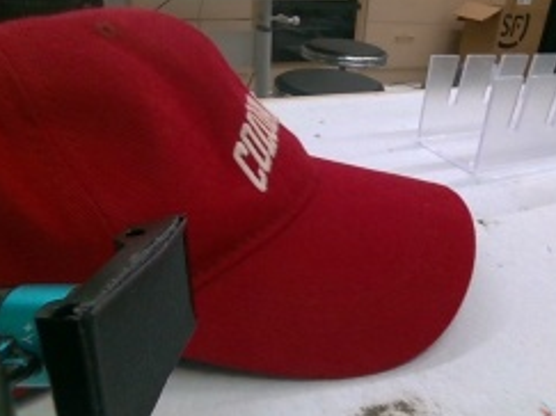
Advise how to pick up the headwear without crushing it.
Grip the brim gently.

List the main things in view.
Red cap, clear slotted stand, stool, cardboard box, black gripper finger, white surface.

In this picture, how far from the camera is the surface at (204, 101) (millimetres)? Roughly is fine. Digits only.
183

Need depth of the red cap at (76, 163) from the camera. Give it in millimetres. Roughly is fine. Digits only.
150

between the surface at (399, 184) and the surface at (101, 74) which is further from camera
surface at (399, 184)

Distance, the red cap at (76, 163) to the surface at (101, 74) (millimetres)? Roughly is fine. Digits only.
30

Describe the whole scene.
A red baseball cap with pale lettering on its front rests on a white surface, with its brim pointing right. A black gripper finger with a teal part is in front of it at the lower left. Behind are a clear slotted plastic stand, a round dark stool and a cardboard box.

